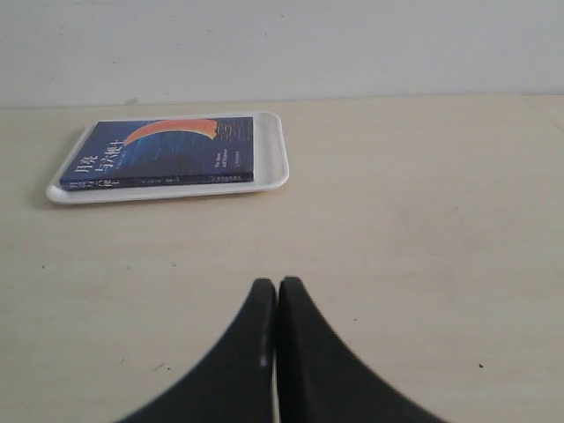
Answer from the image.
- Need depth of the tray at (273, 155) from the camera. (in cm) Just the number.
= 52.7
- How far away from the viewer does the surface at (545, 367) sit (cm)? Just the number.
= 29.4
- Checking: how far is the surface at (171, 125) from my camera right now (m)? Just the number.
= 0.578
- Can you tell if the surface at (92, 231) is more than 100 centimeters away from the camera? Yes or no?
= no
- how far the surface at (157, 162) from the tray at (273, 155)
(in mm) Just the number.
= 136
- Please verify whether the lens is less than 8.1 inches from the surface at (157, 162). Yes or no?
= no
